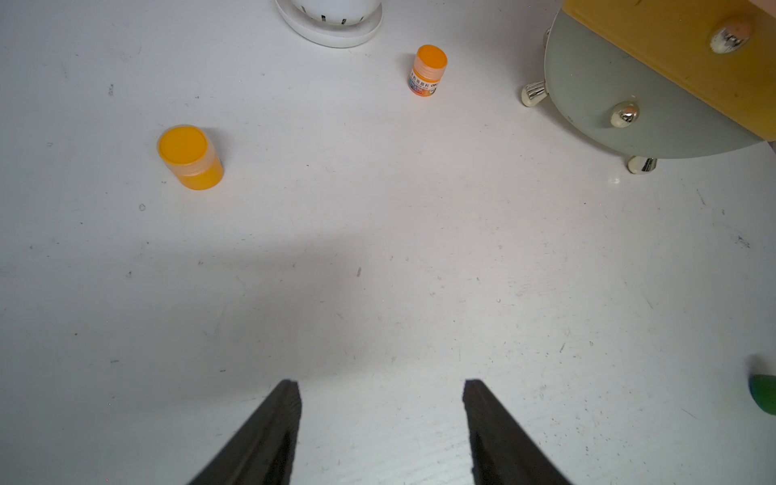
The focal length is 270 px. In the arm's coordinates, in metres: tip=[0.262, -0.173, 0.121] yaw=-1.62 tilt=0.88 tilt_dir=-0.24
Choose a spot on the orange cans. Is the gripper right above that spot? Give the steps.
Orange cans: at (190, 157)
Going straight down, the gripper lands at: (347, 371)
Offset right in the image: about -0.120 m
Offset up in the image: about 0.130 m
Image right, in the arm's axes = (cos(yaw), sin(yaw)) = (cos(-1.62), sin(-1.62)) = (-0.049, -0.999)
Image up, in the arm's axes = (-sin(yaw), cos(yaw)) = (0.999, -0.049)
Move = offset right * image right + offset up * image up = -0.120 * (-0.049, -0.999) + 0.130 * (0.999, -0.049) = (0.136, 0.114) m
Target = tip + move = (0.262, -0.173) + (0.136, 0.114) = (0.398, -0.059) m
Distance to move = sqrt(0.136^2 + 0.114^2) = 0.177 m
Lined up (within 0.02 m)? 0.177 >= 0.02, so no
